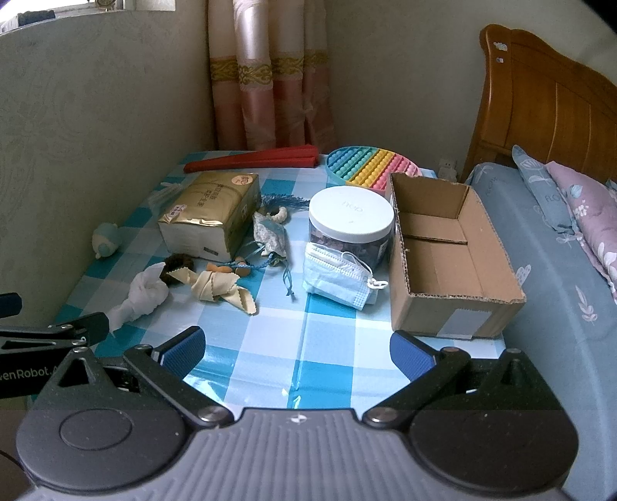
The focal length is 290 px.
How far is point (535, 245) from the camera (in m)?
0.568
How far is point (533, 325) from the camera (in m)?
0.521
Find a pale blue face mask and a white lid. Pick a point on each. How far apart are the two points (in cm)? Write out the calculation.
Pale blue face mask: at (335, 275), depth ≈ 28.8 cm
White lid: at (354, 214), depth ≈ 30.6 cm
Difference across the image ≈ 6.9 cm
Depth difference = 30.6 - 28.8 = 1.8 cm
Total distance = √(difference across the image² + depth difference²) = √(6.9² + 1.8²) = 7.1 cm
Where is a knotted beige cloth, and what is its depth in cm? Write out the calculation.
Position in the image: (208, 286)
Edge pixels: (209, 301), (218, 272)
Span in the image = √((218 - 209)² + (301 - 272)²) = 30 px
Physical span ≈ 3.3 cm
Distance = focal length × physical span / span in the image = 290 × 3.3 / 30 = 31.9 cm
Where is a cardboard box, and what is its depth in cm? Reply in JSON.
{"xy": [453, 280], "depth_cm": 32.3}
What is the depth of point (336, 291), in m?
0.291
